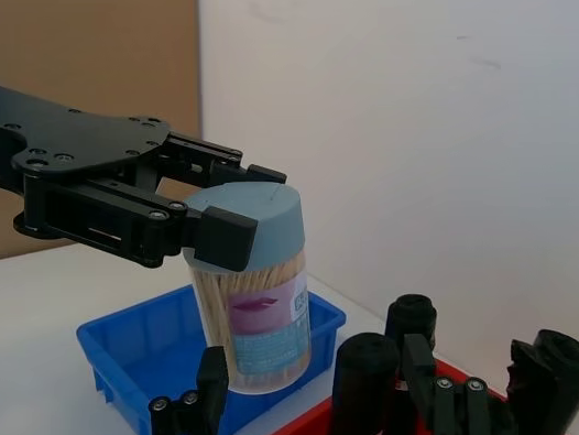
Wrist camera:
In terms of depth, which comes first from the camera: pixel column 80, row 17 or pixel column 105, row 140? pixel column 105, row 140
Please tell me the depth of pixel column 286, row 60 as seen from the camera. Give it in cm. 67.3
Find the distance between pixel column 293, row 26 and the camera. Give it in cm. 64.6
